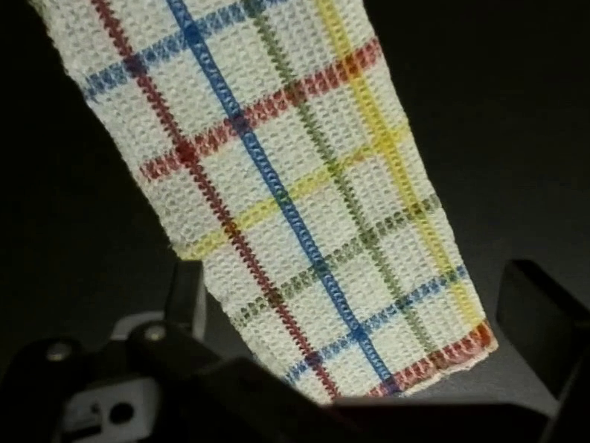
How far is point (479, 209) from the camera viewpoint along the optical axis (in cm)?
30.1

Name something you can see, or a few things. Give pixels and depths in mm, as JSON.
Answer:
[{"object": "cloth", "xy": [309, 187], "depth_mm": 270}]

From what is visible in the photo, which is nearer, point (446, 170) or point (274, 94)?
point (274, 94)

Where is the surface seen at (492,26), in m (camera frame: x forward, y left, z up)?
(0.276, -0.096, 0.095)

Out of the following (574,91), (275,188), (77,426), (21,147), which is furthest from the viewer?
(574,91)

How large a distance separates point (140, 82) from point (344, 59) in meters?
0.092

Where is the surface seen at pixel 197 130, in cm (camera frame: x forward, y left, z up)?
(24.9, 4.5, 4.2)

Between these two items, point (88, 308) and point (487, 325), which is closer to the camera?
point (88, 308)

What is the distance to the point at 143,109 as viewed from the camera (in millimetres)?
239

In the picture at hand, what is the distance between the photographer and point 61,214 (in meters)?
0.245

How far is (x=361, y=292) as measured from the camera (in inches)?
11.54

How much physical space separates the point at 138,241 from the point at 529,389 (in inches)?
9.91

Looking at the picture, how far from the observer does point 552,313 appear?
137 mm

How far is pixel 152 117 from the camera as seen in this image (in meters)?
0.241

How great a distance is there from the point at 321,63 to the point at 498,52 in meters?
0.093

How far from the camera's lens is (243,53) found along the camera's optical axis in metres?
0.248

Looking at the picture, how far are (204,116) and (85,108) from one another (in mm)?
53

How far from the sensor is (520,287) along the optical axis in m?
0.152
